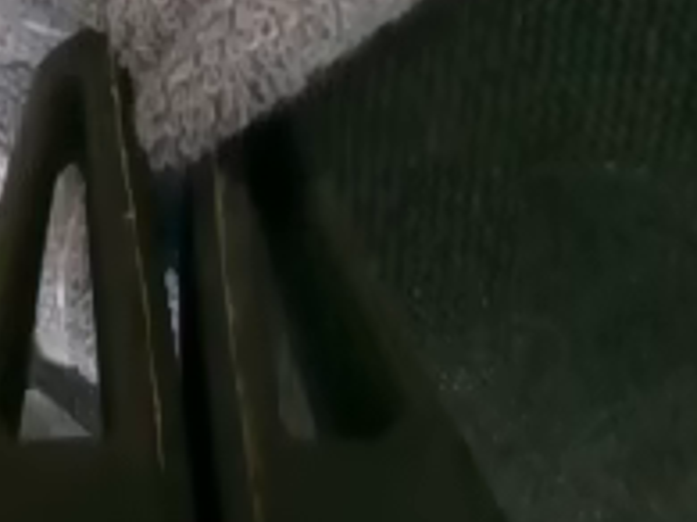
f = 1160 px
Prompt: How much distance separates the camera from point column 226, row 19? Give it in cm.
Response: Approximately 11.1 centimeters.

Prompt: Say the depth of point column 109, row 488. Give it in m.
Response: Somewhere near 0.074 meters.

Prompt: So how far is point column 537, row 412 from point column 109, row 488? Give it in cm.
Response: It's about 9.4 centimeters.

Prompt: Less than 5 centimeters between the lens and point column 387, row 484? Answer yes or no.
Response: no

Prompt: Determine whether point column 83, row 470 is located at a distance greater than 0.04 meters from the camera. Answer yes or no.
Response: yes

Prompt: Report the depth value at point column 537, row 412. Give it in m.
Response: It's roughly 0.160 meters from the lens.

